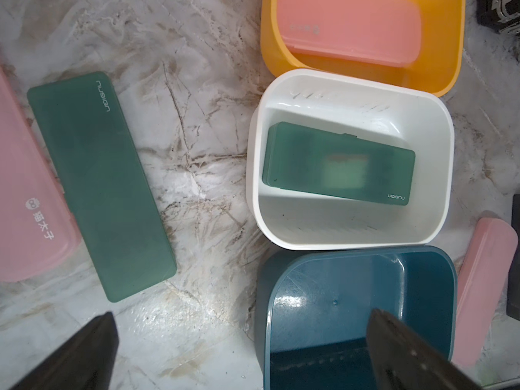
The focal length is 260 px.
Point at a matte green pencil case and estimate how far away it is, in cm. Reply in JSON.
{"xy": [314, 161], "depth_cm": 30.1}
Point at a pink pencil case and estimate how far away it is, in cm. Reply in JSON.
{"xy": [486, 265], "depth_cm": 39.7}
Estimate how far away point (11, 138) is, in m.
0.226
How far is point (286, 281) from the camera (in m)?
0.316
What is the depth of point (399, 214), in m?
0.344
